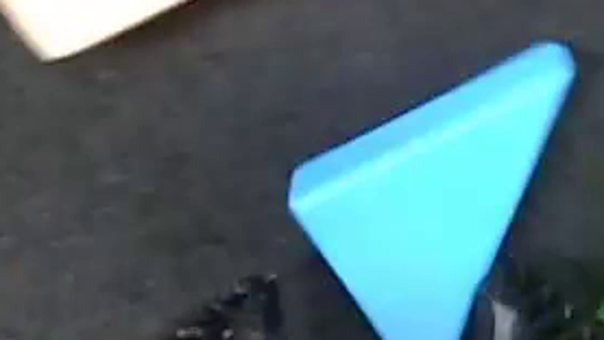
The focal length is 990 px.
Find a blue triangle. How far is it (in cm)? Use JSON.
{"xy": [408, 203], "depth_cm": 11.5}
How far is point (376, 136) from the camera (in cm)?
11.4
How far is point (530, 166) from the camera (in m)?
0.112
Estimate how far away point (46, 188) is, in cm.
12.1
